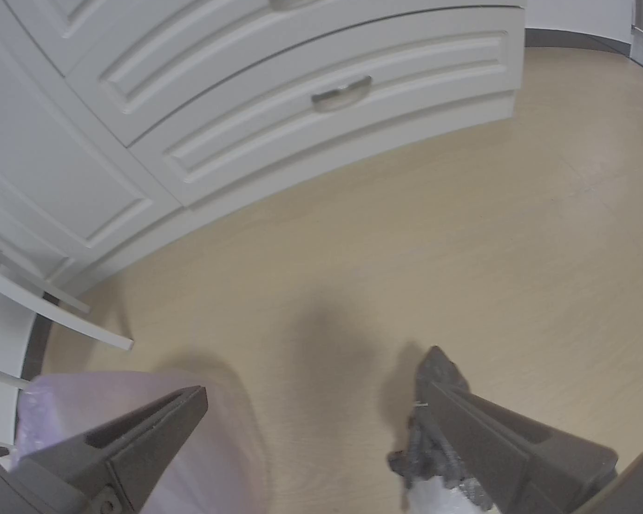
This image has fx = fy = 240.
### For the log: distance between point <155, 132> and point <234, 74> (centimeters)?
17.9 cm

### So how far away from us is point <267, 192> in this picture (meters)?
0.534 m

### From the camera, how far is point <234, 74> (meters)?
0.317 m

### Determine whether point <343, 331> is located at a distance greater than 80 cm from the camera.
no

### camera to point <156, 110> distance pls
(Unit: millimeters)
324 mm

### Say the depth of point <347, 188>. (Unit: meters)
0.476 m

